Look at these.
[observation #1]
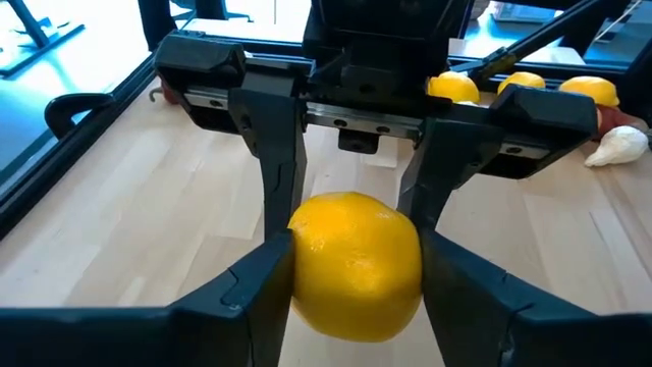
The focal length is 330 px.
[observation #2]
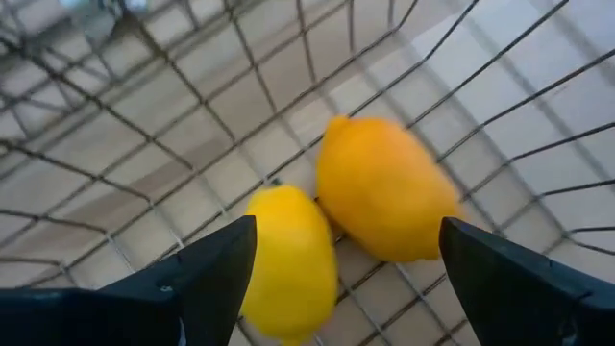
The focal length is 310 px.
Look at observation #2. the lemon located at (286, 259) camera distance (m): 0.135
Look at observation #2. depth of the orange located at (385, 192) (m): 0.129
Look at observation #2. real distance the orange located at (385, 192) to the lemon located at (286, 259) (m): 0.051
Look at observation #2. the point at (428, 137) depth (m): 0.182
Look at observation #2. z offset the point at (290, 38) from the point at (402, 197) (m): 0.061
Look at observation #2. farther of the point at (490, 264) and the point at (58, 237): point at (58, 237)
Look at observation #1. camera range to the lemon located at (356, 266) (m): 0.092
